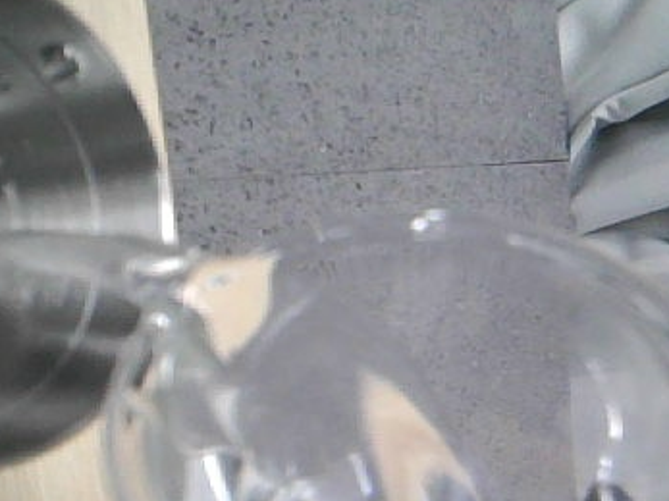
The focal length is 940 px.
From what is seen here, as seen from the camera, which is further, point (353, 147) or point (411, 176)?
point (411, 176)

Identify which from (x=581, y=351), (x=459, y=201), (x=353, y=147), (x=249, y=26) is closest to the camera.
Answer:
(x=581, y=351)

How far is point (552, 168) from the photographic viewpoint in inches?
20.28

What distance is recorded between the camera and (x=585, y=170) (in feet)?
1.759

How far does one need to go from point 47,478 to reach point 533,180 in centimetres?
33.1

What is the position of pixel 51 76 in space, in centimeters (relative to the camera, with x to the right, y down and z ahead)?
(-2.9, -1.8, 10.1)

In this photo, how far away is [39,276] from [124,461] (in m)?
0.033

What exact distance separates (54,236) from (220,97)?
207mm

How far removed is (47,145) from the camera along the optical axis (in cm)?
10.5

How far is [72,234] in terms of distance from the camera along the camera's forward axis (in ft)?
0.351

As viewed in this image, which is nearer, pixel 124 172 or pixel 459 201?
pixel 124 172

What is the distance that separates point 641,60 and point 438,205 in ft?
0.543

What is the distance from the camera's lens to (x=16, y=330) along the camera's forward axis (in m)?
0.103

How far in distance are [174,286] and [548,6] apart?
1.542 feet

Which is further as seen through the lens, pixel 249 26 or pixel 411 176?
pixel 411 176

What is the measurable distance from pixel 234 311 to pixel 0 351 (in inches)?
0.94

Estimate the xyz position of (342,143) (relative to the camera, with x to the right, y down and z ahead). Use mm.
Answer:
(3, -40, 359)

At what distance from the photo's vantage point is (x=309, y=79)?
1.136ft

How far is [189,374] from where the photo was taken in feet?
0.302

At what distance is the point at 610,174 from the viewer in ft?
1.705

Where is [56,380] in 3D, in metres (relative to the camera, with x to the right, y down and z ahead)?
(-0.028, 0.013, 0.099)

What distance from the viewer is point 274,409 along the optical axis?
0.099 meters

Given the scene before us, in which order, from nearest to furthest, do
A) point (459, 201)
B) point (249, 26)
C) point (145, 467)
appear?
point (145, 467), point (249, 26), point (459, 201)
